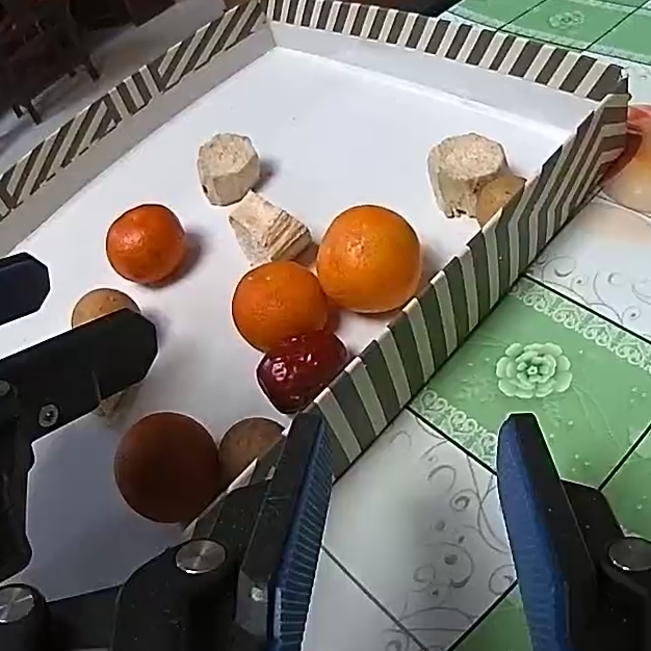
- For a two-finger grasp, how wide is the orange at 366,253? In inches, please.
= 1.3
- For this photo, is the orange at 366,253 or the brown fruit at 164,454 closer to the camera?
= brown fruit
